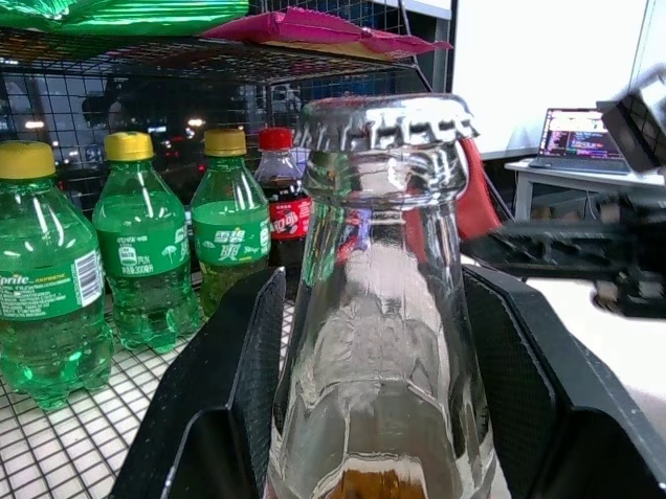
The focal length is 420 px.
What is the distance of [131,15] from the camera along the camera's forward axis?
0.515 ft

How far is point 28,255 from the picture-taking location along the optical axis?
225 mm

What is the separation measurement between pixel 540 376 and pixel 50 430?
284 mm

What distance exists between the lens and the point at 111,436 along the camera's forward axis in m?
0.238

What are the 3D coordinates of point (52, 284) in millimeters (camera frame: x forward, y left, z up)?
(231, 159, -20)

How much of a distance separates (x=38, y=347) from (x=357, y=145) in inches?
10.15

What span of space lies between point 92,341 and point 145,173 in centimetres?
11.8

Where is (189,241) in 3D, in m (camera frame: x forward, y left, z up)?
(0.334, 0.117, 0.007)

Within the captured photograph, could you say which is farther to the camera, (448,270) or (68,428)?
(68,428)

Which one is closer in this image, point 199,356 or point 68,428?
point 199,356

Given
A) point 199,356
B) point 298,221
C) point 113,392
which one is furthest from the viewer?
point 298,221

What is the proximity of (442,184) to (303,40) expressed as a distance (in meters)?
0.175

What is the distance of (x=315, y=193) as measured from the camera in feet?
0.272

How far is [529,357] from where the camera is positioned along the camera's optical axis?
0.214 ft

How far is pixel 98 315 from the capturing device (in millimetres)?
265

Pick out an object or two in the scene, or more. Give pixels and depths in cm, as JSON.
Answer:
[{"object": "crown cap", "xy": [385, 123], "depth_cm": 7.2}]

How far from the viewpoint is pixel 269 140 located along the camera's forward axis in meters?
0.357

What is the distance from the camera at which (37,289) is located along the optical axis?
0.228 m
